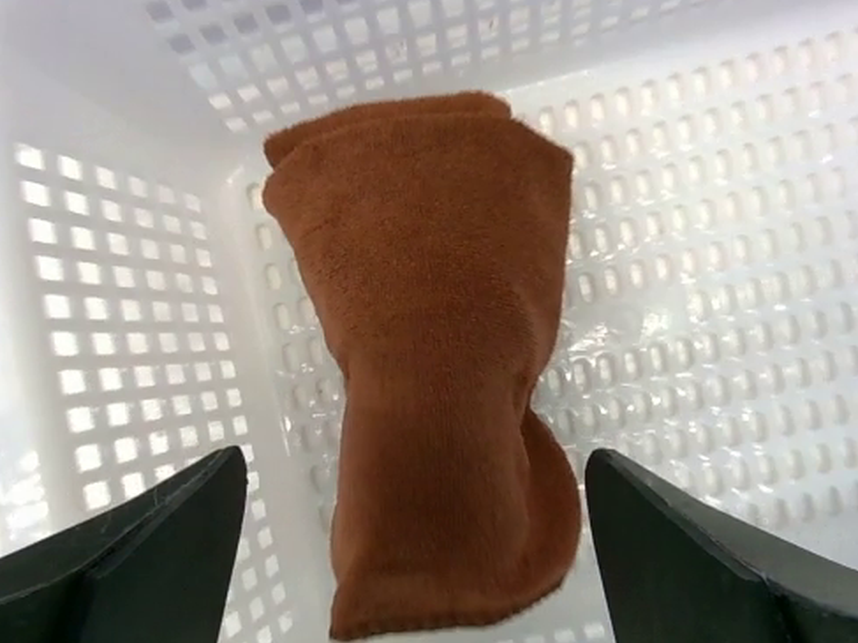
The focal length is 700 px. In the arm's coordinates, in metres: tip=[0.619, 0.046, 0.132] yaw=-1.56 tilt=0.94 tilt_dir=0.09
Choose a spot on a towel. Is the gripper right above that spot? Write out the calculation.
Towel: pixel (420, 212)
Spot straight below the gripper: (424, 460)
Error right in the picture ≈ -0.002 m
Error up in the picture ≈ 0.063 m
Picture right, in the arm's axes = (cos(yaw), sin(yaw)) = (cos(-1.56), sin(-1.56)) = (0.011, -1.000)
Picture up, in the arm's axes = (-sin(yaw), cos(yaw)) = (1.000, 0.011)
Move = error right × picture right + error up × picture up = -0.002 × (0.011, -1.000) + 0.063 × (1.000, 0.011) = (0.063, 0.003) m
Goal = tip + move = (0.619, 0.046) + (0.063, 0.003) = (0.682, 0.049) m
Distance to move = √(0.063² + 0.003²) = 0.063 m
Lined up (within 0.02 m)? 0.063 ≥ 0.02, so no
